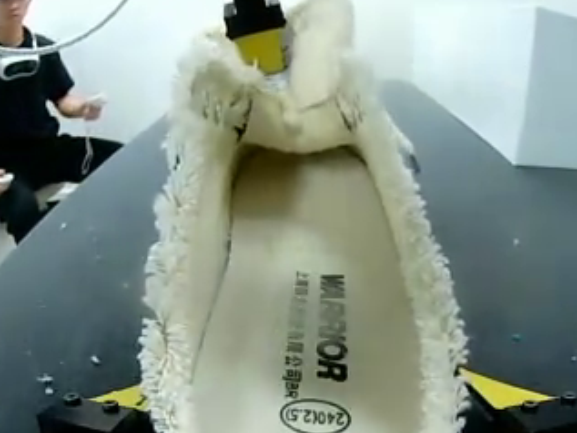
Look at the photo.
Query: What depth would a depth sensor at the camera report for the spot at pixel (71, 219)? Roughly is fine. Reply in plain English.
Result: Maybe 248 millimeters.
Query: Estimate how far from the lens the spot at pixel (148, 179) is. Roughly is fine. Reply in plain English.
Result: I'd estimate 295 millimeters.
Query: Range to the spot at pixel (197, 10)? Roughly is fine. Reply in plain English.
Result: Depth: 1355 millimeters.
